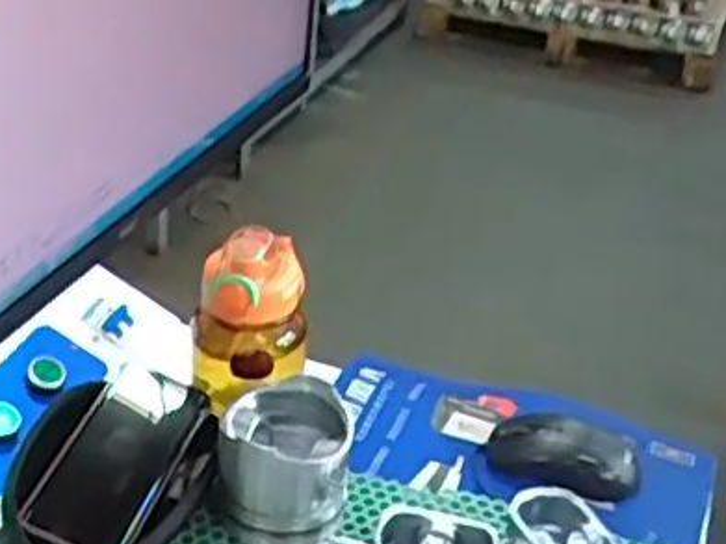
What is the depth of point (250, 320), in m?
0.743
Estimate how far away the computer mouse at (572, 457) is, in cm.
79.3
